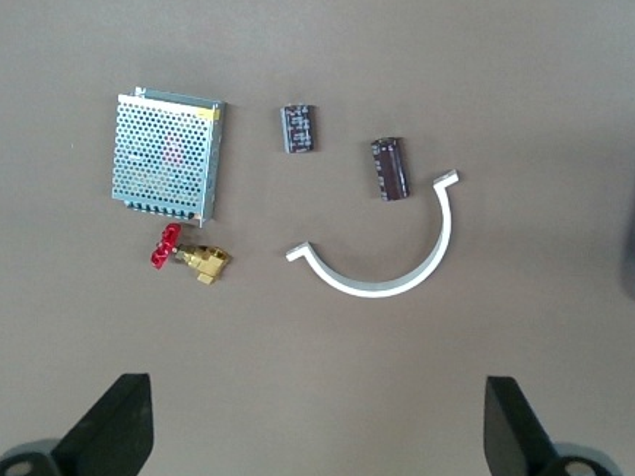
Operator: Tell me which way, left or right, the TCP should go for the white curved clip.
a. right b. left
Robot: a.
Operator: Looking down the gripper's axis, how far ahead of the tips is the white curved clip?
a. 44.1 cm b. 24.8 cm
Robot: a.
